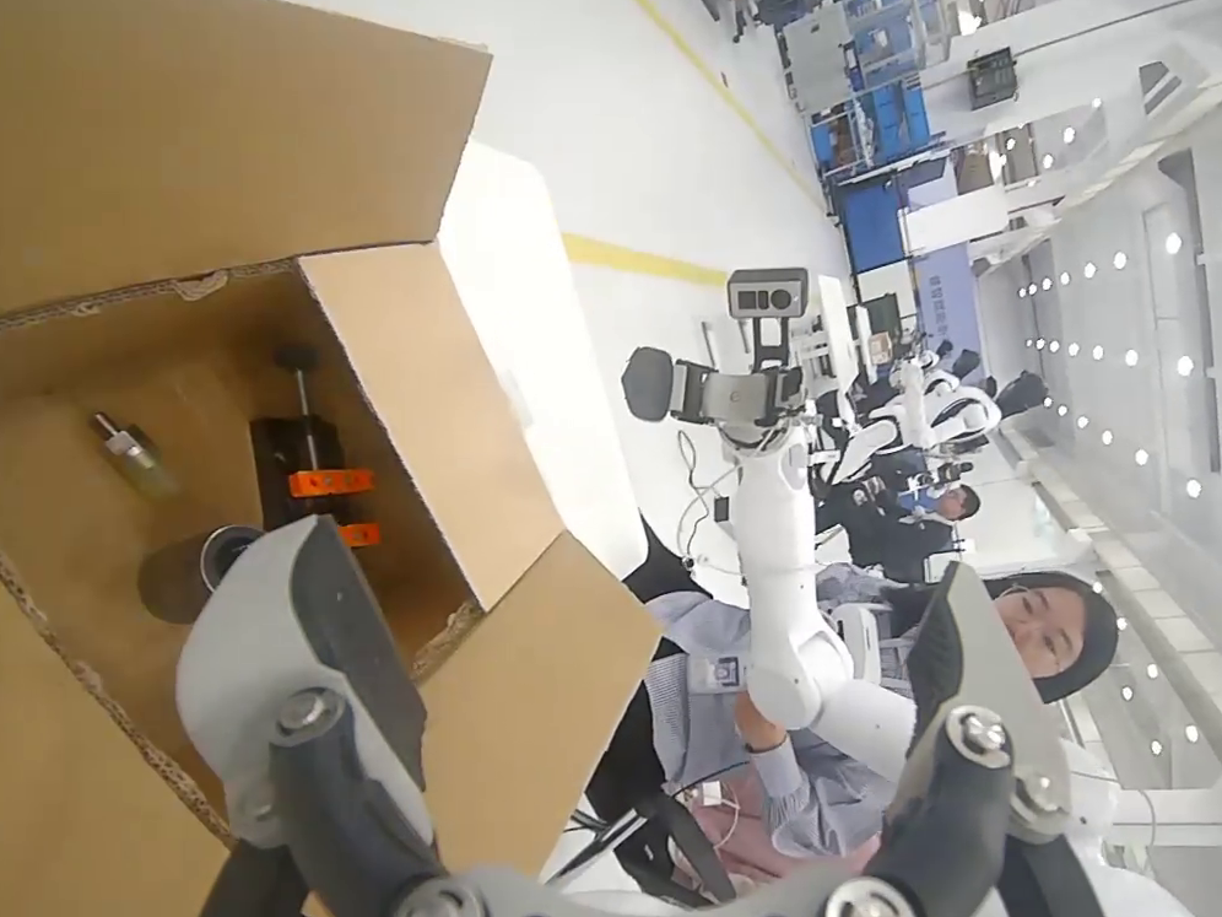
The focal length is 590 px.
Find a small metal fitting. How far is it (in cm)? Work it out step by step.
Pixel: (131, 459)
Edge pixels: (109, 417), (161, 499)
Size in the image = √((161 - 109)² + (499 - 417)²) = 97 px
Physical size ≈ 5.7 cm
Distance = focal length · physical size / size in the image = 590 · 5.7 / 97 = 34.7 cm
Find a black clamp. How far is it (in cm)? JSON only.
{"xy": [315, 469], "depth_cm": 43.8}
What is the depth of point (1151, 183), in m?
5.907
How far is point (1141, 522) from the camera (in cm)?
688.4
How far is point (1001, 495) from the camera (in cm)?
721.8
